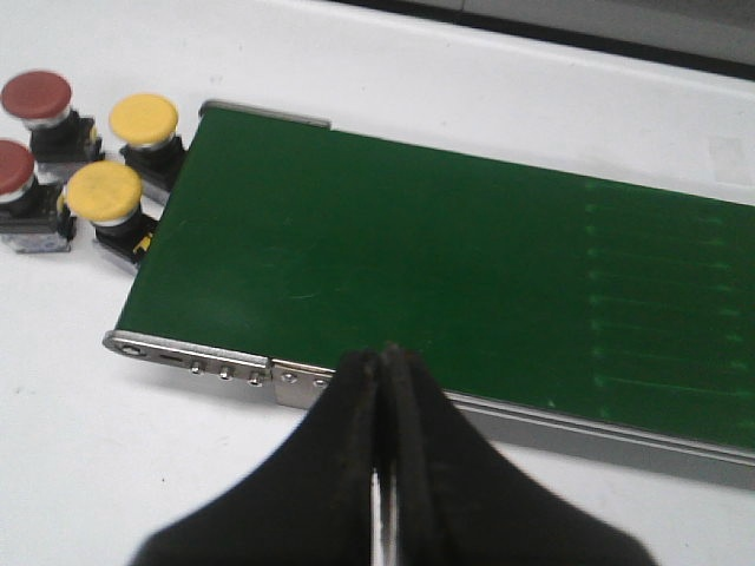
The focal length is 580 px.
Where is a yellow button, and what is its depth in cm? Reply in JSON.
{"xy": [145, 118], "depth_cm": 33.8}
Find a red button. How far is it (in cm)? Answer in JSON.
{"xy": [38, 94], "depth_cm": 33.8}
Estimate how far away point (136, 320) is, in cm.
28.3
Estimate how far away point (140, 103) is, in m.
0.34
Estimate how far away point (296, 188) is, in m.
0.33
